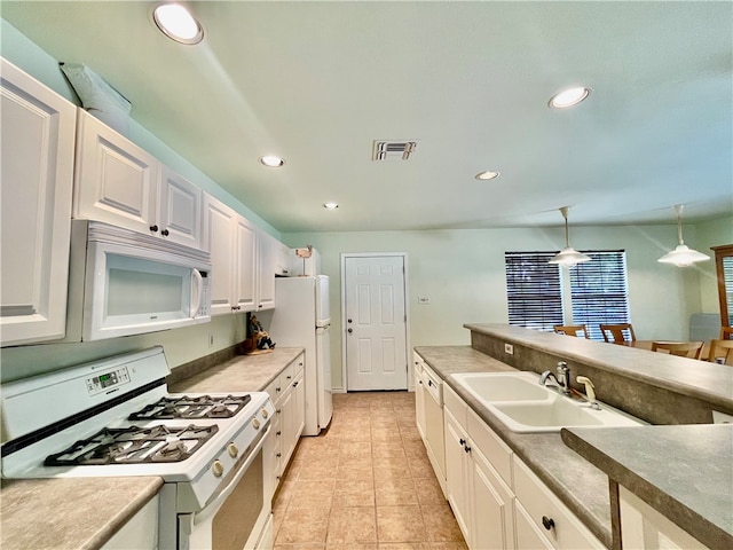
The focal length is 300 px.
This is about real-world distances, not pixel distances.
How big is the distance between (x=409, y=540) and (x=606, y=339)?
3.85 m

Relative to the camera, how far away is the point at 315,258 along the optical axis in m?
3.65

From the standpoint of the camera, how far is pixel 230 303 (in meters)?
2.14

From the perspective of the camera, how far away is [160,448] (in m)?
1.07

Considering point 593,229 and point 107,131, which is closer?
point 107,131

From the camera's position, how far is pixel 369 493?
221 centimetres

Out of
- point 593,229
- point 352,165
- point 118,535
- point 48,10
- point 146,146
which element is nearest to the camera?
point 118,535

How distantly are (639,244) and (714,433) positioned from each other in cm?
544

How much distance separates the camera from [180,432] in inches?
47.6

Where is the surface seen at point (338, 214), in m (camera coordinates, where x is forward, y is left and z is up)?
(3.56, 0.33, 0.71)

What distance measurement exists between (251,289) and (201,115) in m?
1.35

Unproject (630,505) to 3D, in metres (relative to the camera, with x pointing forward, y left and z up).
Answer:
(0.51, -0.45, -0.39)

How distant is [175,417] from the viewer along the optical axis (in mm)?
1366

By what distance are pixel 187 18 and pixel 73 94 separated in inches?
29.0

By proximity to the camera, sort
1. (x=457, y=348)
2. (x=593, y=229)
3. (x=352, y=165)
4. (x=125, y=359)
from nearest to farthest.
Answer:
(x=125, y=359)
(x=352, y=165)
(x=457, y=348)
(x=593, y=229)

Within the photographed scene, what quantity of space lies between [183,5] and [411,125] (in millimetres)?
1109

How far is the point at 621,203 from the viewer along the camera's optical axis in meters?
3.38

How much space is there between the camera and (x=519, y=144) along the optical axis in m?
1.96

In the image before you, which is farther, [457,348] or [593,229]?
[593,229]

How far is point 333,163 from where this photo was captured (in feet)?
7.06

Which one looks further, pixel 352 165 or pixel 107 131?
pixel 352 165

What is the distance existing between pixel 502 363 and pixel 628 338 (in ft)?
11.4

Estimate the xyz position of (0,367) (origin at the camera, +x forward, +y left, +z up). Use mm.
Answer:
(1005, 1217, -307)
